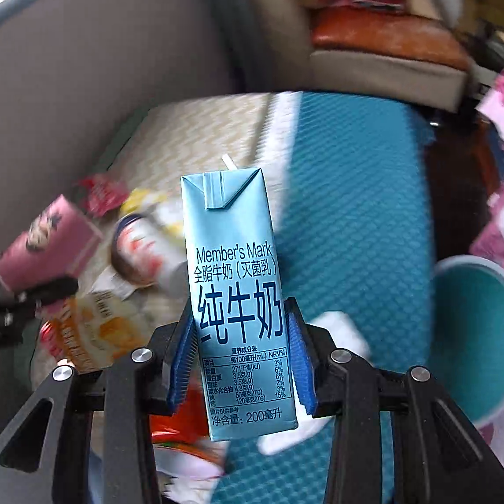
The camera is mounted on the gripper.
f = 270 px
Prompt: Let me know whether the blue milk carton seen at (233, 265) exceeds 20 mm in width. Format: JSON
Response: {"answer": true}

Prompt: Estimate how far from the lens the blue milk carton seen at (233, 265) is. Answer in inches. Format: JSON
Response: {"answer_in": 4.3}

